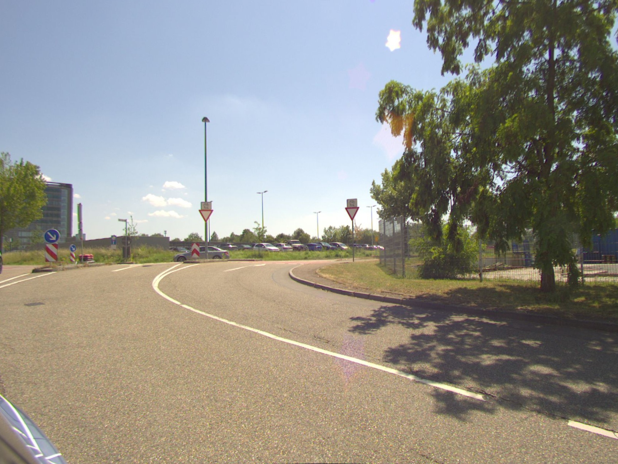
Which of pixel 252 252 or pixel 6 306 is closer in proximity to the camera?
pixel 6 306

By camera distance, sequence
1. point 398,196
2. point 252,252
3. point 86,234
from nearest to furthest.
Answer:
1. point 86,234
2. point 398,196
3. point 252,252

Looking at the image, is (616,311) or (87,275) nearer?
(616,311)

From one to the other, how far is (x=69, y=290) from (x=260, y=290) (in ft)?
18.1

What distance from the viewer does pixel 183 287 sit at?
1136cm

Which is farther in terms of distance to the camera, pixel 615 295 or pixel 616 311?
pixel 615 295

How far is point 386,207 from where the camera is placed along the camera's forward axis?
2940 centimetres

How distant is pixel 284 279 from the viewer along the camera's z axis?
1402 cm

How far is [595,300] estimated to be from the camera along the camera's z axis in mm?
7162

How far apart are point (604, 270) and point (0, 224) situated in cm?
4418

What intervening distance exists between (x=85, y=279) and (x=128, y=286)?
3.35 m

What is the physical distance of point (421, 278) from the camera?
40.2 feet

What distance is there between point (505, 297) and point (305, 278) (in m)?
6.56

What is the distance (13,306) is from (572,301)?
11802mm

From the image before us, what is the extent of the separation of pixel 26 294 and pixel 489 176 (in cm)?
1202

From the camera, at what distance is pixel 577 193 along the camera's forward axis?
23.0 feet

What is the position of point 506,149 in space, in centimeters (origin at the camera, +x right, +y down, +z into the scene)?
(375, -153, 714)

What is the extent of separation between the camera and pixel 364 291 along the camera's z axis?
9.55 metres

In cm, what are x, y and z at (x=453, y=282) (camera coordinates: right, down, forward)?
(398, 134, 1040)

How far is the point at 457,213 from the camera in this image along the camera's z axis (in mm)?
9047

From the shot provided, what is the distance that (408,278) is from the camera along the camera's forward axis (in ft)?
41.9

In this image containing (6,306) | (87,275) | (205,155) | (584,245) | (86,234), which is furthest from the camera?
(584,245)

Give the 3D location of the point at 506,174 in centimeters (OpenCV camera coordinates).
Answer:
(472, -133, 899)
